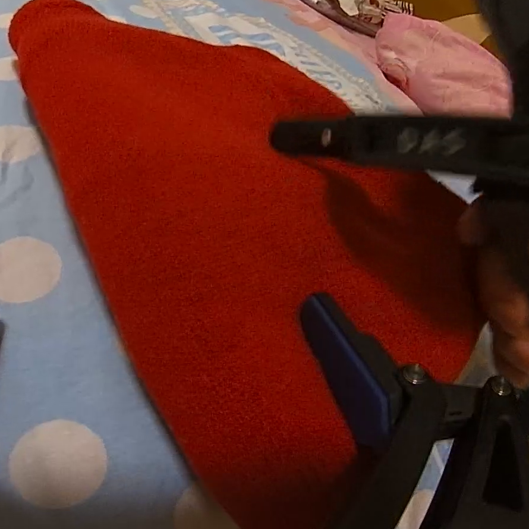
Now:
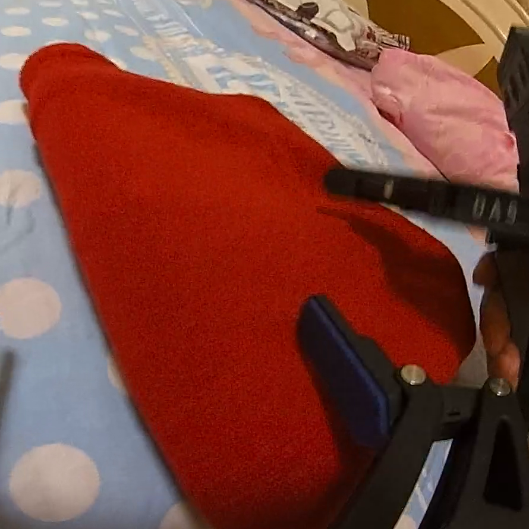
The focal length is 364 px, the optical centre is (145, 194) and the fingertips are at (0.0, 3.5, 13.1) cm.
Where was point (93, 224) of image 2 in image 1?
[90, 181]
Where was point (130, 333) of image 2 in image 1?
[132, 301]
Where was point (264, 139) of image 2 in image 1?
[265, 88]
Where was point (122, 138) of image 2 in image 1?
[117, 89]
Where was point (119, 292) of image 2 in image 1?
[119, 255]
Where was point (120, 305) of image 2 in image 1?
[121, 268]
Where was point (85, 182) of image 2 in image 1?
[81, 137]
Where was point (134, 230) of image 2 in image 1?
[132, 187]
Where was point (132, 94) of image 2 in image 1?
[126, 44]
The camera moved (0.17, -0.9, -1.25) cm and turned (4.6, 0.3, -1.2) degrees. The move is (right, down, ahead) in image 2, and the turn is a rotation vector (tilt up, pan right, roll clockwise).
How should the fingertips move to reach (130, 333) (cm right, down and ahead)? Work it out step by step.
In image 1: (132, 301)
Lens distortion: small
Corrected for the turn = (132, 301) rotated by (-4.6, -0.3, 1.2) degrees = (127, 333)
Parallax in x = 127 - 130 = -3 px, too small to triangulate
Depth ≈ 11.9 cm
Right of the camera ≈ -0.5 cm
Down from the camera ≈ 4.8 cm
Offset = (right, down, depth) - fingertips = (-0.5, 4.8, 11.9) - (0.0, 3.5, 13.1) = (-0.5, 1.3, -1.2) cm
Would the fingertips close on that exact spot? yes
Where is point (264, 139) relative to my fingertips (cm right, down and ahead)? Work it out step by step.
In image 1: (265, 88)
Lens distortion: too large to triangulate
Depth ≈ 20.9 cm
Right of the camera ≈ 7.2 cm
Down from the camera ≈ -3.3 cm
Offset = (right, down, depth) - fingertips = (7.2, -3.3, 20.9) - (0.0, 3.5, 13.1) = (7.2, -6.8, 7.8) cm
Would the fingertips close on that exact spot? no
